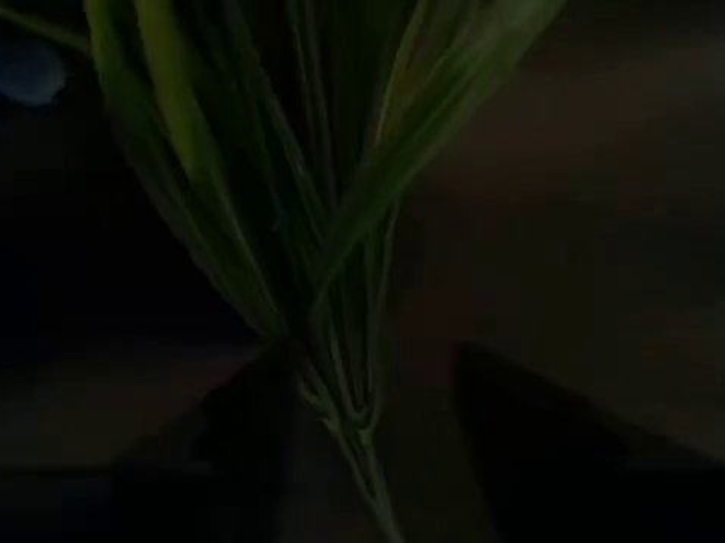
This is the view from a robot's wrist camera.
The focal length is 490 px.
Which is farther from the spot the photo was taken from, the spot at (561, 335) or the spot at (55, 91)?
a. the spot at (55, 91)
b. the spot at (561, 335)
=> b. the spot at (561, 335)
What's the depth to the spot at (304, 29)?
a. 5 centimeters
b. 2 centimeters
c. 10 centimeters
d. 1 centimeter
=> c. 10 centimeters
Does the camera see the spot at (464, 130) from a shorter distance than the spot at (633, 266)?
a. No
b. Yes
=> b. Yes
what depth is the spot at (639, 344) at
a. 16 centimeters
b. 9 centimeters
=> a. 16 centimeters
What's the range from the camera to the spot at (372, 444)?
a. 23 centimeters
b. 14 centimeters
=> b. 14 centimeters
The spot at (464, 130) from the spot at (639, 344), distance?
a. 34 centimeters
b. 9 centimeters
c. 18 centimeters
=> b. 9 centimeters
